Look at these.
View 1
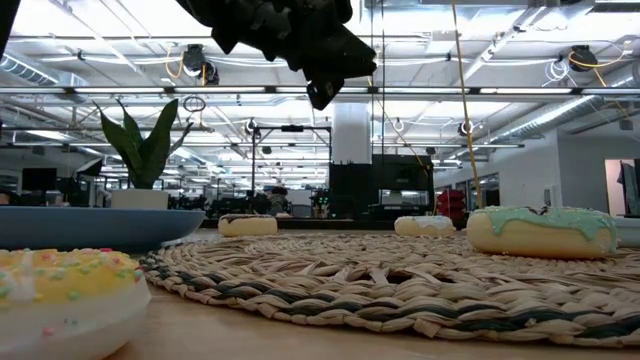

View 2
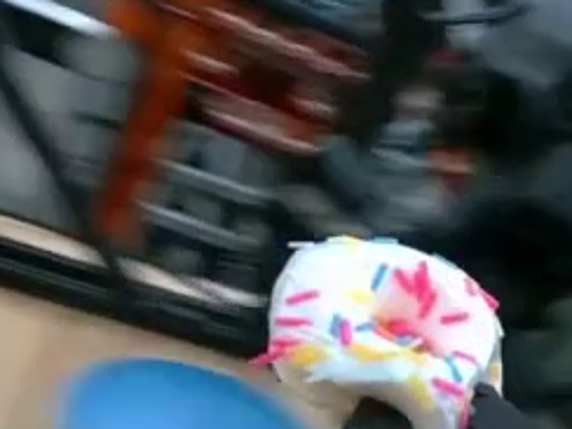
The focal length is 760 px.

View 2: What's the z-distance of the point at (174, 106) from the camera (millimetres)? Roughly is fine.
2449 millimeters
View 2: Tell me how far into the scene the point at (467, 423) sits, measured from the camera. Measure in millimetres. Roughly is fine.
90 millimeters
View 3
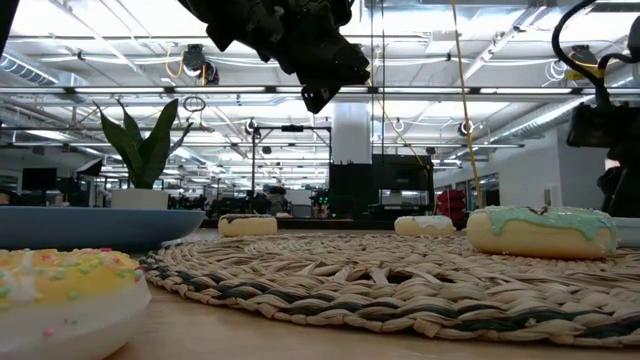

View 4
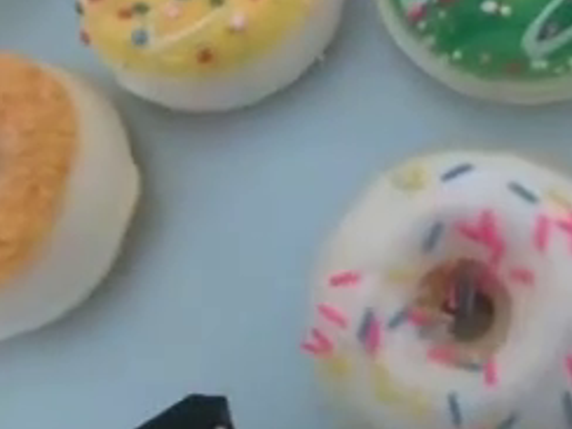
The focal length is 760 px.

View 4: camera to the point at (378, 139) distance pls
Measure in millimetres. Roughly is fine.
124 millimeters
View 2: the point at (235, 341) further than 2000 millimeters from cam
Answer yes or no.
no
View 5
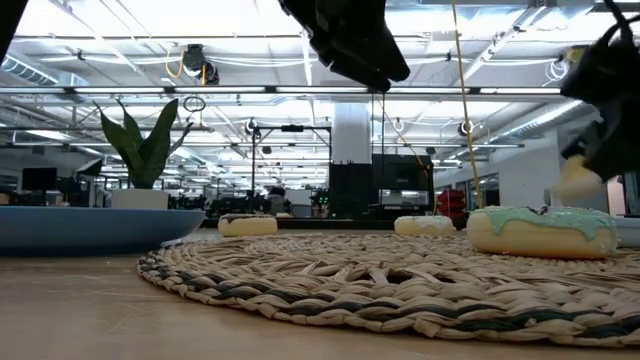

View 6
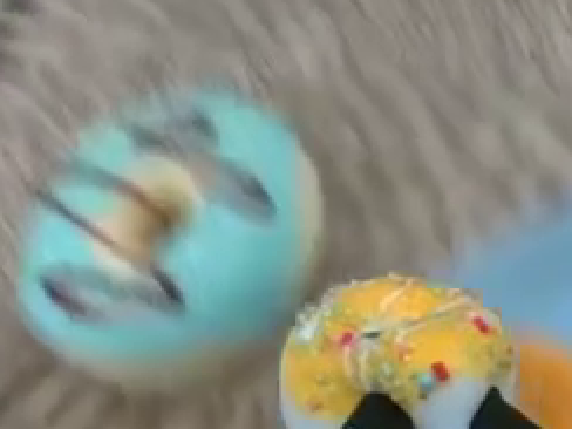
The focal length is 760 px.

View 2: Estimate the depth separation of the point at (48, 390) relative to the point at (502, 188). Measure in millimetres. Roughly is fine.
268 millimeters
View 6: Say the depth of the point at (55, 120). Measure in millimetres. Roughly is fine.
270 millimeters
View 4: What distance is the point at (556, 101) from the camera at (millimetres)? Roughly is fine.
113 millimeters
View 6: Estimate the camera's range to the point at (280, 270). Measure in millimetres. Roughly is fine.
181 millimeters
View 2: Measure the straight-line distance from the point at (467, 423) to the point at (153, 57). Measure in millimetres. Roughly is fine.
2441 millimeters
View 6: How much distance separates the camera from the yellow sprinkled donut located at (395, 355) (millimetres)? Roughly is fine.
106 millimeters
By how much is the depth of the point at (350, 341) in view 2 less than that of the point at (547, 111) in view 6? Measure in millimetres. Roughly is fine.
90 millimeters
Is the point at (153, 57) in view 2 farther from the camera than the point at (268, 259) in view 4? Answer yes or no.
yes
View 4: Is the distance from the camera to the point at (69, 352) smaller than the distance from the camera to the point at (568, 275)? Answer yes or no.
no
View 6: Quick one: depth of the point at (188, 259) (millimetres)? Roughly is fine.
174 millimeters
